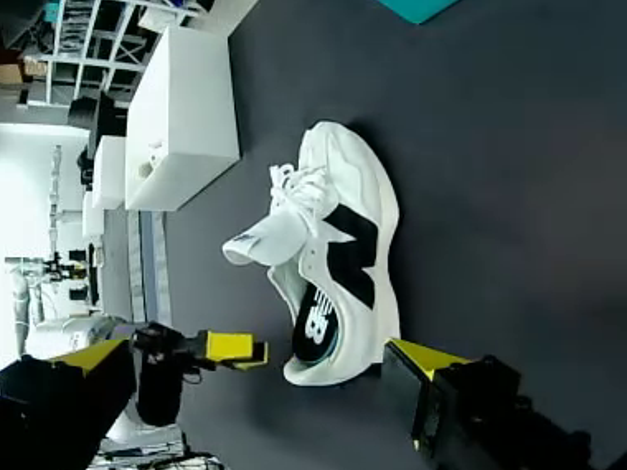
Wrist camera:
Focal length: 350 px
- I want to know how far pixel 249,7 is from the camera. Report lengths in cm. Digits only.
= 210.8
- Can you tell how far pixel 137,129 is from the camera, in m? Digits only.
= 0.783
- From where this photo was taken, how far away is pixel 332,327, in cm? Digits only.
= 32.9
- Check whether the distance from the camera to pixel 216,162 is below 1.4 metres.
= yes
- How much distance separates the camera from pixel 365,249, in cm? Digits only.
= 35.0
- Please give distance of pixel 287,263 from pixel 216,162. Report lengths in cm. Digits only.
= 34.5
